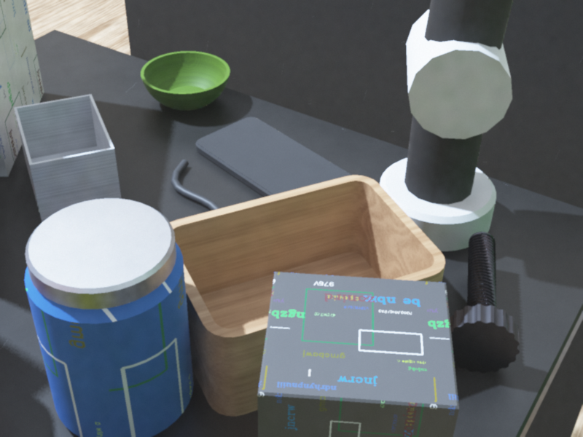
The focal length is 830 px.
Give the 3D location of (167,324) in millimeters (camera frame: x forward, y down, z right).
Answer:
(457, 59, -68)

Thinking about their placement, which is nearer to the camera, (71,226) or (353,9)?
(71,226)

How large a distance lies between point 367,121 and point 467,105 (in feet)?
1.21

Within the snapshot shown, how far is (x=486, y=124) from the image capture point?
0.58 meters

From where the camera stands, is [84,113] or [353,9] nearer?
[84,113]

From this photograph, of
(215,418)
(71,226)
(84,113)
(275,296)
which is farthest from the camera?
(84,113)

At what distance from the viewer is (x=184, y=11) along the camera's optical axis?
1.00 m

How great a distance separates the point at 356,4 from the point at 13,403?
0.54 metres

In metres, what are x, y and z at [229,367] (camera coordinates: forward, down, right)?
(0.489, 0.088, -0.037)

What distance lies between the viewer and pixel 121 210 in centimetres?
47.2

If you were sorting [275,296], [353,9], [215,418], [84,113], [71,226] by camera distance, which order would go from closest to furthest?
[275,296]
[71,226]
[215,418]
[84,113]
[353,9]

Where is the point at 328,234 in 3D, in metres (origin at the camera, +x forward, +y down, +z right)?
(0.618, 0.012, 0.028)

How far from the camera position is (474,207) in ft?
2.08

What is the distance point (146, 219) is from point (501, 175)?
512 mm

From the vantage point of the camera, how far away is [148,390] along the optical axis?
0.47 metres

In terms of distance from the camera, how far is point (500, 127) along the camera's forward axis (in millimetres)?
845

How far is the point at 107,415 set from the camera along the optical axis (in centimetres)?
47.5

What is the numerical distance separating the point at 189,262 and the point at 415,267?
6.14 inches

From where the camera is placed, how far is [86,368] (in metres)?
0.45

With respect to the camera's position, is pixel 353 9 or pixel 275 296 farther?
pixel 353 9

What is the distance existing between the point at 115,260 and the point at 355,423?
0.19m

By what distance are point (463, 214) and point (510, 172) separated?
10.42 inches

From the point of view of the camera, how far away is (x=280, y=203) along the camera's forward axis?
0.58 meters
